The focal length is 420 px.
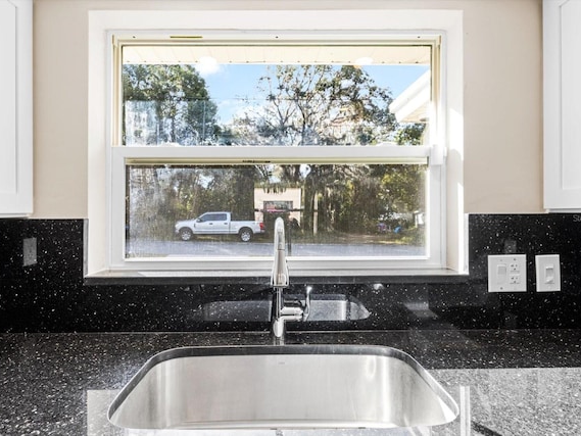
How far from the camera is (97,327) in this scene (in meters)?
1.37

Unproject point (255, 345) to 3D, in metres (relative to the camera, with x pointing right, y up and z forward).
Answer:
(-0.10, -0.38, 1.26)

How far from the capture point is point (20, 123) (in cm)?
127

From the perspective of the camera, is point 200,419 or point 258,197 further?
point 258,197

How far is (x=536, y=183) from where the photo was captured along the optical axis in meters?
1.41

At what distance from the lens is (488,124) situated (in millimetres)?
1409

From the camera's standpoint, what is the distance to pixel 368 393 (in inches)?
49.4

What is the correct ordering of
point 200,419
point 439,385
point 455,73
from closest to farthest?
1. point 439,385
2. point 200,419
3. point 455,73

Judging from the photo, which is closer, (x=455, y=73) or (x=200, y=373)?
(x=200, y=373)

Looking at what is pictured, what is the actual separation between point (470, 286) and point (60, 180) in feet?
4.59

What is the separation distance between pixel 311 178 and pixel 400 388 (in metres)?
0.76

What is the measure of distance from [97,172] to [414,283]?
1149mm

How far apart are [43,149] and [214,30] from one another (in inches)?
28.7

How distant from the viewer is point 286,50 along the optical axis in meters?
1.58

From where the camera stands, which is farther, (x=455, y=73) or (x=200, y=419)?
(x=455, y=73)

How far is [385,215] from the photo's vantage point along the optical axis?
1565mm

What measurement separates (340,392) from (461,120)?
0.97 metres

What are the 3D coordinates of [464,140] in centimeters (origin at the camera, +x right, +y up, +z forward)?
(58, 26, 141)

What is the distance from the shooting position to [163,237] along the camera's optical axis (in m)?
1.55

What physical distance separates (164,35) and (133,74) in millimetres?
186

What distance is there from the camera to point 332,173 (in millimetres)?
1556

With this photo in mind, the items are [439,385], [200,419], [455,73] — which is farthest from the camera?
[455,73]

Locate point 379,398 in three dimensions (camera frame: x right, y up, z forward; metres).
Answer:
(0.26, -0.53, 1.25)
